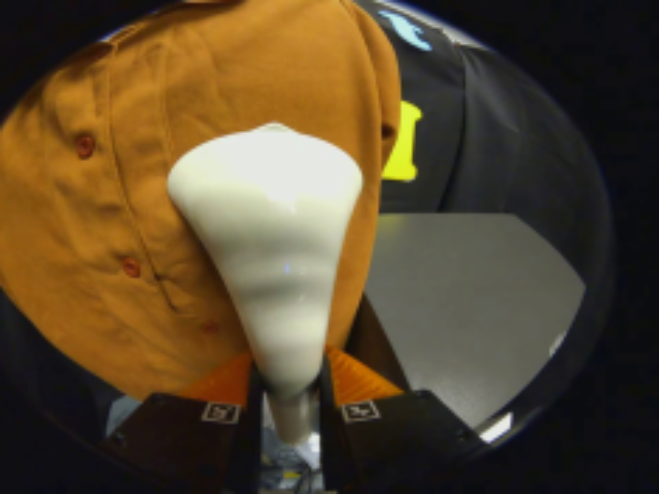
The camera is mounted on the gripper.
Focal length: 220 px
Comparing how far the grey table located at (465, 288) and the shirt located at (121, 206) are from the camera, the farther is the grey table.
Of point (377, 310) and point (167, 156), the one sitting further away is point (377, 310).
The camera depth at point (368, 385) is 86 millimetres.
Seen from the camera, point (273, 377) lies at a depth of 96 millimetres.
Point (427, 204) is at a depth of 837 millimetres.
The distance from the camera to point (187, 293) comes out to 123 millimetres.
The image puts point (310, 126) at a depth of 107 millimetres.
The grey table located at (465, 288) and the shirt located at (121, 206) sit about 281 millimetres from each other.
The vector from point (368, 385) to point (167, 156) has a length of 166 millimetres.
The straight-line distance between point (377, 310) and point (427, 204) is 800 millimetres.
